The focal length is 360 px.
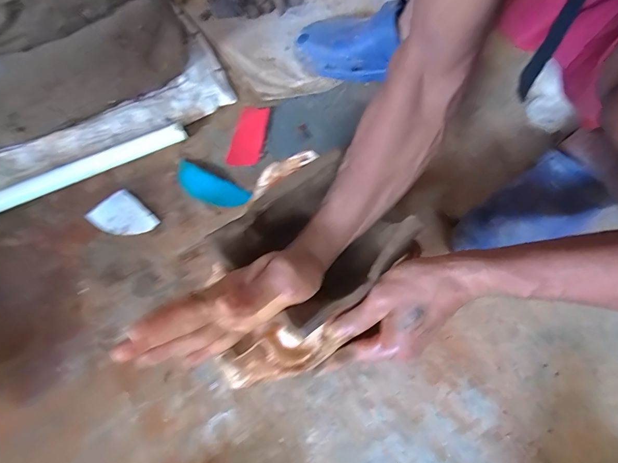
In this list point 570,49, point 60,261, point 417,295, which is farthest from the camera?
point 60,261

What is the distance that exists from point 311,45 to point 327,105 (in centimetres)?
8.9

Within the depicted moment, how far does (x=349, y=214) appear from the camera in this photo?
0.35 meters

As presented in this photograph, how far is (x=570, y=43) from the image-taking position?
39.3 centimetres

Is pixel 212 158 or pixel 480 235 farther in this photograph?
pixel 212 158

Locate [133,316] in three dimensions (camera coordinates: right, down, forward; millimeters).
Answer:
(-204, 99, 418)

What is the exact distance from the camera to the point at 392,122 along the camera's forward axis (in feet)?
1.15

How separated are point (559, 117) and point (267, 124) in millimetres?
420

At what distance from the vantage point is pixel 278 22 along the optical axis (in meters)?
0.61

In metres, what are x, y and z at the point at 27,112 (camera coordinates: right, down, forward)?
(-0.371, -0.157, 0.470)

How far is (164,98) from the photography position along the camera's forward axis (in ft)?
1.80

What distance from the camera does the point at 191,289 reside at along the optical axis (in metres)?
0.43

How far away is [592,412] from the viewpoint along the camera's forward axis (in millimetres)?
383

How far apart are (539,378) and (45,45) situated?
675 millimetres

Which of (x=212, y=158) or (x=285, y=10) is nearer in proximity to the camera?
(x=212, y=158)

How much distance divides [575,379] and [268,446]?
1.117 ft

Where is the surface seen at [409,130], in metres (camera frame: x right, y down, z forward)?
(0.099, -0.099, 0.351)

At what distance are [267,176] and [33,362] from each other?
1.071ft

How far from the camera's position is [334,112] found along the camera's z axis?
0.55 metres

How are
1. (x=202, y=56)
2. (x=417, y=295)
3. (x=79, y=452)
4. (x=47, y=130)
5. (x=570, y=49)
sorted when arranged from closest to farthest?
(x=417, y=295)
(x=79, y=452)
(x=570, y=49)
(x=47, y=130)
(x=202, y=56)

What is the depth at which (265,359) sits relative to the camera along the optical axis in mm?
348

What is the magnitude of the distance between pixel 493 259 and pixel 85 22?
0.51 metres

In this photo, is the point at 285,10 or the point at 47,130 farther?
the point at 285,10
